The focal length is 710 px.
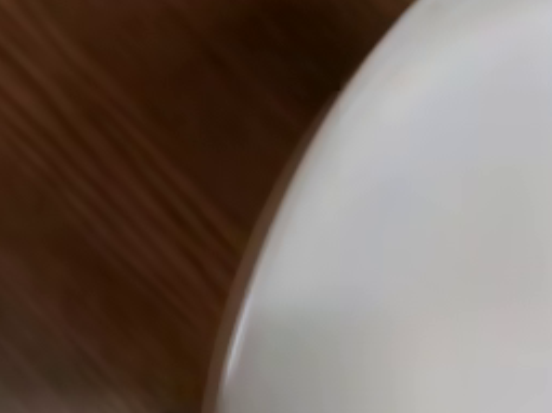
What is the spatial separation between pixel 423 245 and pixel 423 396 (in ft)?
0.077

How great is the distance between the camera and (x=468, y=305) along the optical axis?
0.106m

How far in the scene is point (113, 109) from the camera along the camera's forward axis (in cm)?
25.1

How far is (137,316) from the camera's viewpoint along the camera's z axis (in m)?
0.253

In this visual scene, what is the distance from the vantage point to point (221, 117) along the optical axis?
0.261m

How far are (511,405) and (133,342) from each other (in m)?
0.167

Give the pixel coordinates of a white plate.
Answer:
[548,249]

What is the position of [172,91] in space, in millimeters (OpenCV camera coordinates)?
(-39, -42, 257)

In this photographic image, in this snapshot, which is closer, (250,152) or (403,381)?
(403,381)

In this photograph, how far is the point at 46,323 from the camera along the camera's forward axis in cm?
24.4

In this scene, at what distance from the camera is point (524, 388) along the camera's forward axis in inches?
4.37

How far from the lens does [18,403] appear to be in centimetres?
24.2

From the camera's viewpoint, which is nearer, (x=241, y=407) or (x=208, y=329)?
(x=241, y=407)

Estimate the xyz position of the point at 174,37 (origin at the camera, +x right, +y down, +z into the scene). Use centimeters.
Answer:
(-3.8, -6.2, 25.7)

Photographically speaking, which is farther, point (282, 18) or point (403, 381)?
point (282, 18)

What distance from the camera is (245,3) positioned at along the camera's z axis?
26.4 centimetres

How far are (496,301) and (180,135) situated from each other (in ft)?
0.558

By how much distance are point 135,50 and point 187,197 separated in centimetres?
5.7
